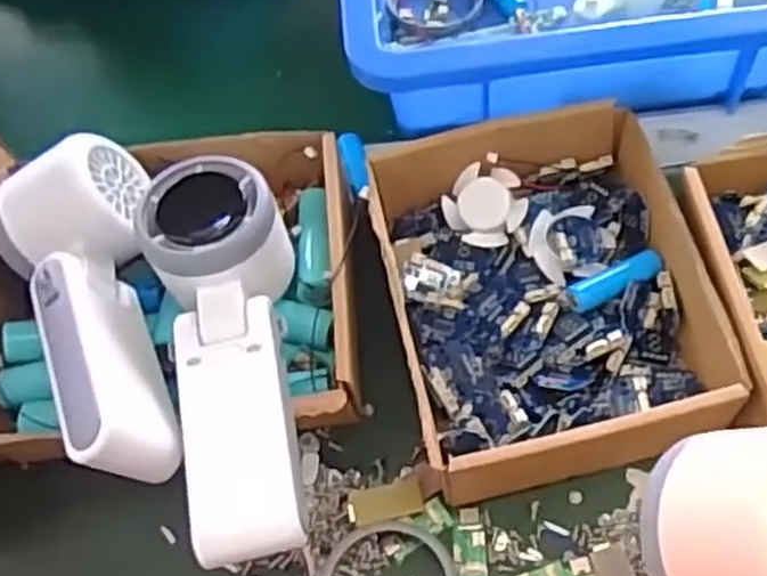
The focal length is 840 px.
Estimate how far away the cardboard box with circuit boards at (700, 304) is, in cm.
39.9
